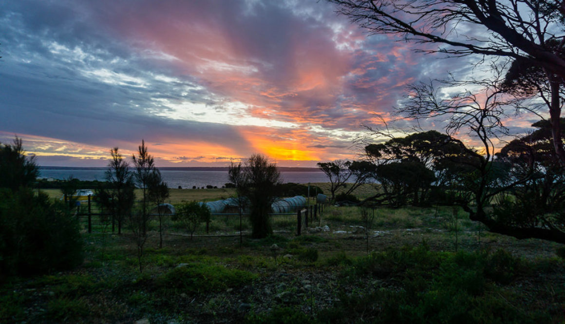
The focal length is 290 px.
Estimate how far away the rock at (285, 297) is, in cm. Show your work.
Edges: (274, 297), (294, 297)
Physical size ~ 28.6 cm
Apparent size = 294 - 274 = 20 px
Distance = focal length * physical size / apparent size = 290 * 28.6 / 20 = 414.7 cm
